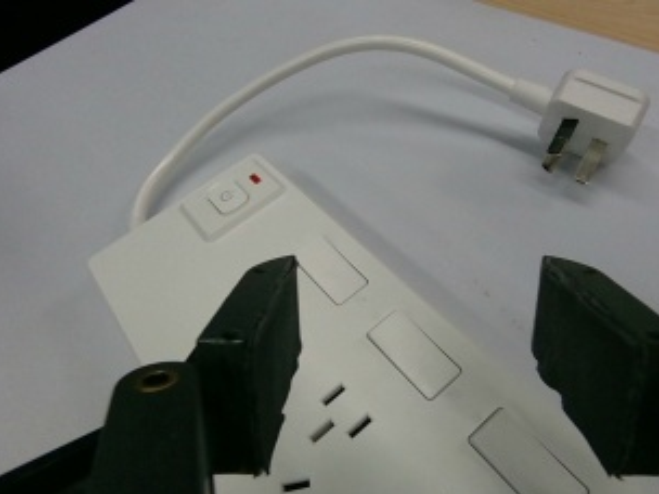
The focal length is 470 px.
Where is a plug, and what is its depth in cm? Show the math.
Pixel: (595, 109)
Edges: (545, 106), (625, 146)
Size in pixels = √((625 - 545)² + (146 - 106)²) = 89 px
Real size ≈ 3.6 cm
Distance = focal length · real size / size in pixels = 470 · 3.6 / 89 = 19.0 cm
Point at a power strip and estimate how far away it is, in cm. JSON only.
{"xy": [423, 438], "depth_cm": 13.0}
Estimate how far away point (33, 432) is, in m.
0.176
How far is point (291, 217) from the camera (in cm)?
18.6
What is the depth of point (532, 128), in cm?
23.0
